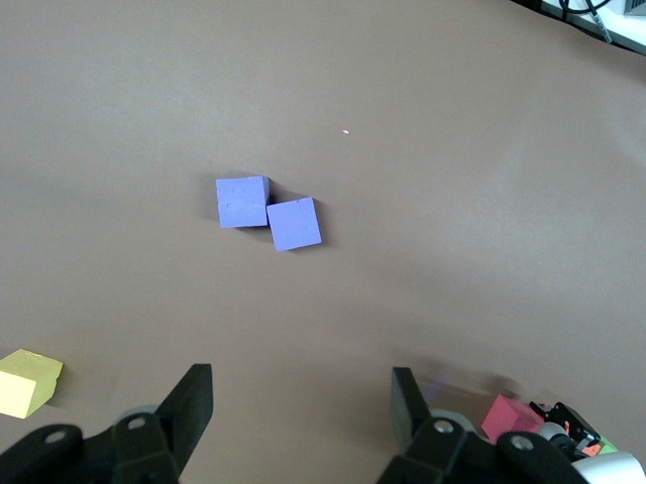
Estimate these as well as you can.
<question>Judging by the photo, is the light blue block seen at 243,197 more to the left or more to the right than the pale pink block seen at 508,415?</question>
<answer>Left</answer>
<question>So the gripper opens to 90 mm. Is the light blue block seen at 243,197 too wide for it?</question>
<answer>No</answer>
<question>Toward the light blue block seen at 243,197 in the image: is the pale pink block seen at 508,415 moved up or down?</question>
<answer>Up</answer>
